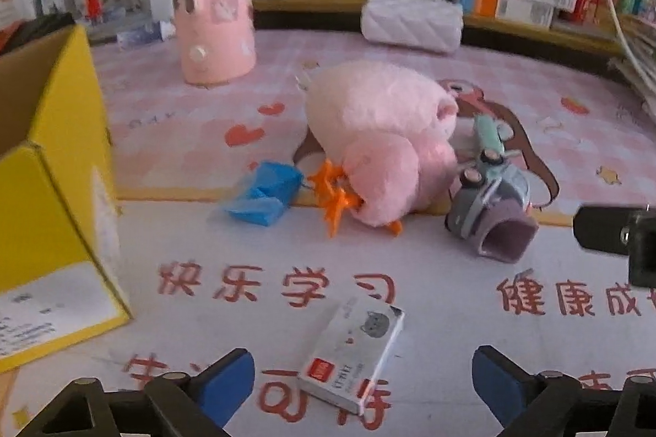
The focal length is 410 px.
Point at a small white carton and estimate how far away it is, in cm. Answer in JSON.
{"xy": [353, 359], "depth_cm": 17.8}
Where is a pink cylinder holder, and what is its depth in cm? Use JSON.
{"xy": [213, 7], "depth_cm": 32.3}
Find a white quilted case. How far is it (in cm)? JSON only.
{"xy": [410, 20], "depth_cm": 42.9}
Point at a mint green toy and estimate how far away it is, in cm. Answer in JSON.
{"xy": [488, 134], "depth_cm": 29.6}
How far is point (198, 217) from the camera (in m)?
0.25
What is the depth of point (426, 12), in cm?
43.0
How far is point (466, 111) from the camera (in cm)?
36.7
